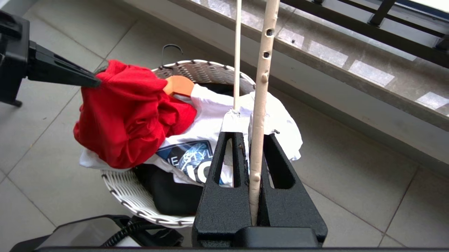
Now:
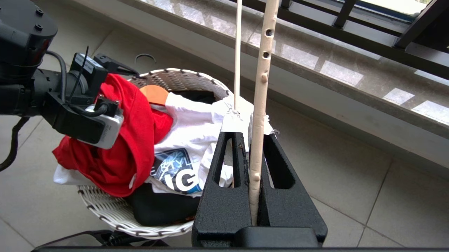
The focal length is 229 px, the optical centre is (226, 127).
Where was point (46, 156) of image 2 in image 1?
[68, 140]
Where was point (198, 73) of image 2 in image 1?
[225, 66]
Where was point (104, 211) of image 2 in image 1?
[126, 197]
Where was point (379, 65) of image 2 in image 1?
[415, 67]
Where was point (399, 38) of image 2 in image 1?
[441, 39]
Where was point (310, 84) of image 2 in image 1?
[337, 83]
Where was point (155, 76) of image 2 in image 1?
[181, 67]
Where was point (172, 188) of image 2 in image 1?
[194, 179]
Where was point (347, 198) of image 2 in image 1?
[367, 204]
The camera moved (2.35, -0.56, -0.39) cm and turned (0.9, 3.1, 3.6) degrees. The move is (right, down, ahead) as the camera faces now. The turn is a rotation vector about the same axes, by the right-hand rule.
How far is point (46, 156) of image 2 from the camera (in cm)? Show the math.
In image 1: (68, 140)
Lens distortion: small
Corrected for the turn = (68, 140) rotated by (-0.9, -3.1, -3.6) degrees = (50, 155)
Parallax in x = 50 - 46 = 4 px, too small to triangulate
Estimated depth: about 86.3 cm
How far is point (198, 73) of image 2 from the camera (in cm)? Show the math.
In image 1: (225, 66)
Lens distortion: small
Corrected for the turn = (225, 66) rotated by (-0.9, -3.1, -3.6) degrees = (209, 70)
Parallax in x = 209 - 198 = 11 px
Pixels from centre = 209 - 226 = -17 px
Depth = (focal length * move right - pixels from centre * move ahead) / parallax = (229 * 2.35 - (-17) * (-0.39)) / 11 = (538.15 - 6.63) / 11 = 531.52 / 11 = 48.3 cm
